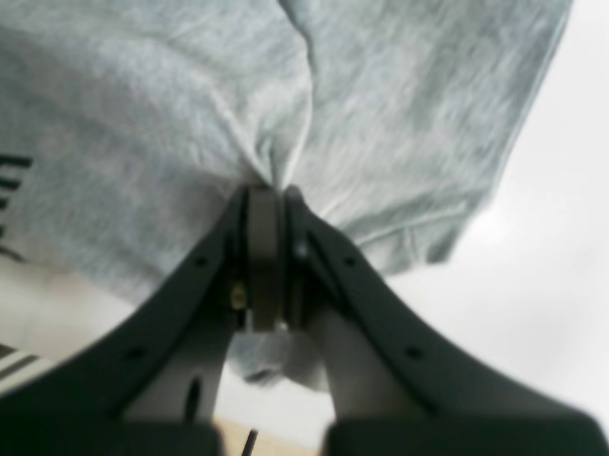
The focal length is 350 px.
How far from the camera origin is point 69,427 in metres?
0.037

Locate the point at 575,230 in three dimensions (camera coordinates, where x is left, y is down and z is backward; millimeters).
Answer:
(-121, 1, -164)

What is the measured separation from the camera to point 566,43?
0.153 m

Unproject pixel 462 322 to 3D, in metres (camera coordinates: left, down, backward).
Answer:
(-0.075, 0.045, -0.172)

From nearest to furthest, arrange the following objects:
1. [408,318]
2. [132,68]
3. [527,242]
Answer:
[408,318] → [132,68] → [527,242]

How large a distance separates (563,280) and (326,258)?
14.0cm

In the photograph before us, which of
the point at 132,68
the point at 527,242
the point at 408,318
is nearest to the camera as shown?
the point at 408,318

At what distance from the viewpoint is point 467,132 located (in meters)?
0.138

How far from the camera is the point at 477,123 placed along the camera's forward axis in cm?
13.8

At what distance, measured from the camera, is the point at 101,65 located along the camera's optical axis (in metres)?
0.121

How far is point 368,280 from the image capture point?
0.079 metres

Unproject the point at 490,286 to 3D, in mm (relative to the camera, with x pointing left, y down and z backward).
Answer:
(-86, 28, -170)

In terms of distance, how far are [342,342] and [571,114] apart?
0.152m

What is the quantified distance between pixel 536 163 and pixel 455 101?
0.054 meters

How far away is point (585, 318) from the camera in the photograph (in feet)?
0.558

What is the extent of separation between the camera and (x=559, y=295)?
0.554ft

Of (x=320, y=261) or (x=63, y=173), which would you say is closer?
(x=320, y=261)

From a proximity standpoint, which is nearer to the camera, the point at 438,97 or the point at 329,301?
the point at 329,301

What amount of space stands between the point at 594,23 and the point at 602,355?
147 mm

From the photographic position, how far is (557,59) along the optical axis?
154 millimetres

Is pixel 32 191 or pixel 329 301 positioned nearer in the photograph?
pixel 329 301

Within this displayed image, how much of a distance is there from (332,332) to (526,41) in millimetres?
137
